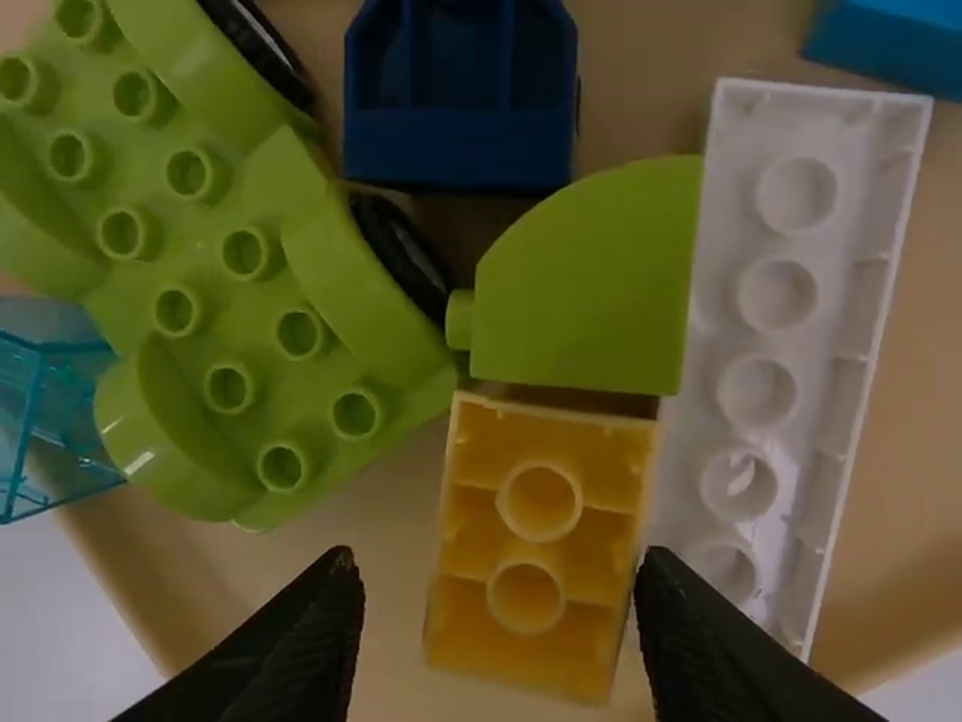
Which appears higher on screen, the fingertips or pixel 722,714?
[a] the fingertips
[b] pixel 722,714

a

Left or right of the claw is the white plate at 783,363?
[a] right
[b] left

a

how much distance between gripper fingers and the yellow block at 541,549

1.8 cm.

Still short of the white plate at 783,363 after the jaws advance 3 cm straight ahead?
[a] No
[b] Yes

a

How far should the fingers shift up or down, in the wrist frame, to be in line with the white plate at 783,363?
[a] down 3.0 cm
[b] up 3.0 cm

b

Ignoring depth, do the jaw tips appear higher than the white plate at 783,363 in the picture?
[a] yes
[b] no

b

